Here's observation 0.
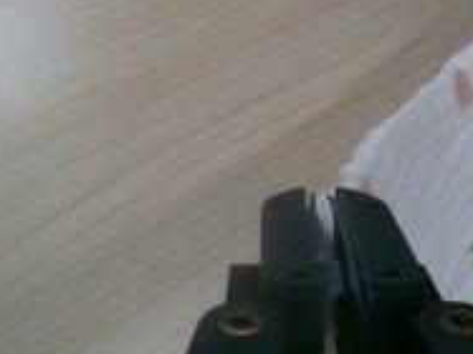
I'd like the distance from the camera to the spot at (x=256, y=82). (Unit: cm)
26 centimetres

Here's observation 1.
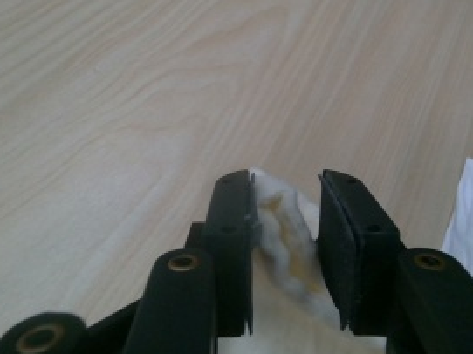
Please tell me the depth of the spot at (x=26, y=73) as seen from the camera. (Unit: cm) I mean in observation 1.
15 centimetres

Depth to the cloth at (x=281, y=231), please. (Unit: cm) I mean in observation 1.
10 centimetres

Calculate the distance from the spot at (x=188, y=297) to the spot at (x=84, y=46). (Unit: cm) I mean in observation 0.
13 centimetres

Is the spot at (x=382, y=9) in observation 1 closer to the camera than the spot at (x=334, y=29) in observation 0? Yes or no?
yes

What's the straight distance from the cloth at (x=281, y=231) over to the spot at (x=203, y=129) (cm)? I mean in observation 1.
7 centimetres

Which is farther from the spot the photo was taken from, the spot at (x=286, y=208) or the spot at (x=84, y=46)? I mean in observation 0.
the spot at (x=84, y=46)

